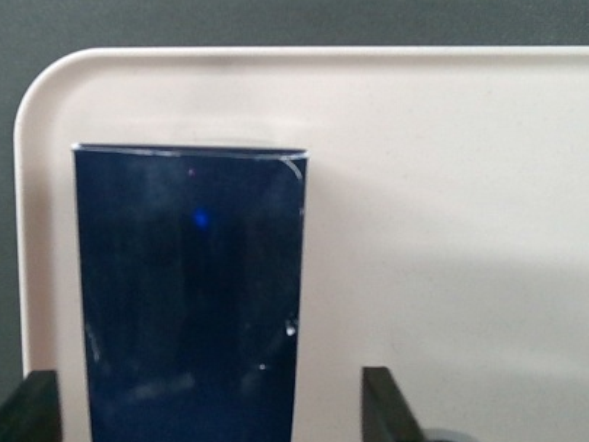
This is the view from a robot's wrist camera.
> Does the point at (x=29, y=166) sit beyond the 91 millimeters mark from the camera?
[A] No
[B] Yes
B
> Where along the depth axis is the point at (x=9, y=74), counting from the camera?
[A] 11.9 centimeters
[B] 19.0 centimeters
B
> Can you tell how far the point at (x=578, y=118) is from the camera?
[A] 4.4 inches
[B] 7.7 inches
B
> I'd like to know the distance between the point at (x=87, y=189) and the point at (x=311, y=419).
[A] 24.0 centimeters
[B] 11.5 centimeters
B
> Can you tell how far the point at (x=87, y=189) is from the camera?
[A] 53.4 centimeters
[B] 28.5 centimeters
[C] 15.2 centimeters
C
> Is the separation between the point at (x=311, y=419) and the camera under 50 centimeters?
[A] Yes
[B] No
A
